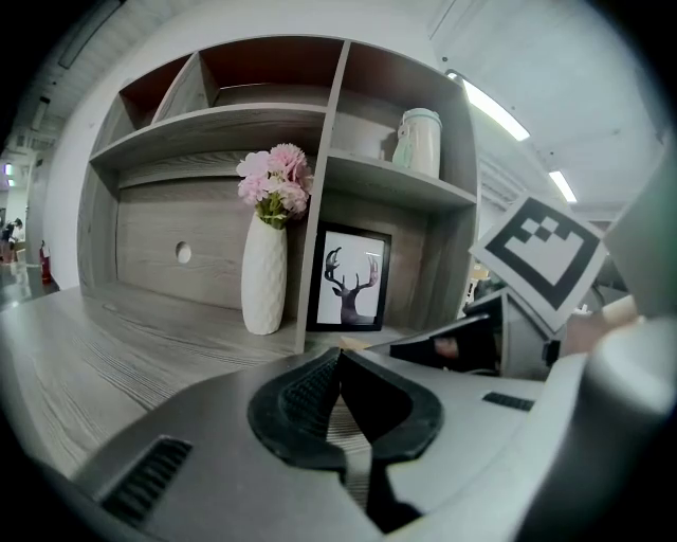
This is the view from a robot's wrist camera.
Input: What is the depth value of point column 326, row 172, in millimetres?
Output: 205 millimetres
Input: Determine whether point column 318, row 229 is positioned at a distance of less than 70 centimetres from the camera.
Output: yes
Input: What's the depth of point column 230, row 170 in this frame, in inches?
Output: 9.8 inches
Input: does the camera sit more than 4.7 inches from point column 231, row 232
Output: yes
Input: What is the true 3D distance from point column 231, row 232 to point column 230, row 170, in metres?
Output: 0.124 metres
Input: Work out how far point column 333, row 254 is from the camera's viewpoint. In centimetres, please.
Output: 29.1 centimetres
